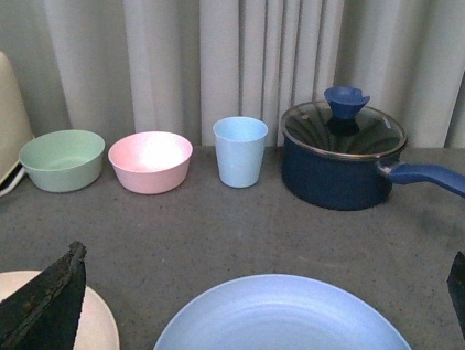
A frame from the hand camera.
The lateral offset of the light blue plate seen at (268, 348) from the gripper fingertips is 2.7cm right.
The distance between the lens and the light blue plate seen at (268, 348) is 39.0cm.
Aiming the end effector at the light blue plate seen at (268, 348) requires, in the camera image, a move down.
